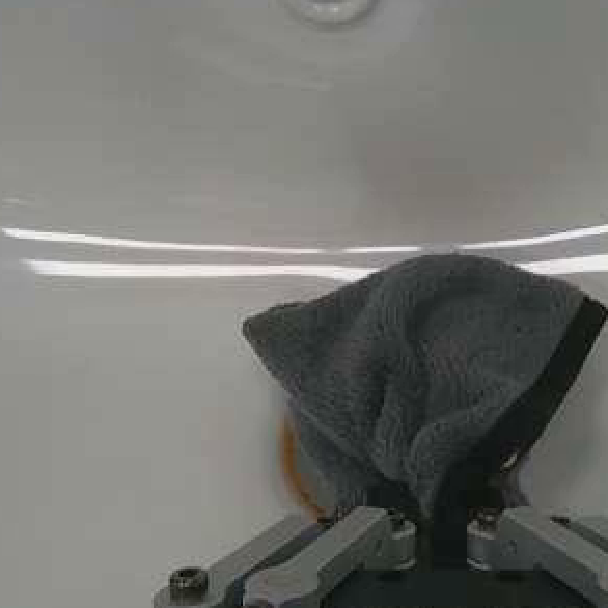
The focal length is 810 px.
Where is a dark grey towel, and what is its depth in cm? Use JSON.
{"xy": [430, 368], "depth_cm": 19.7}
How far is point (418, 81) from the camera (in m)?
0.213
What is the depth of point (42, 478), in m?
0.257
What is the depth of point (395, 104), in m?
0.219
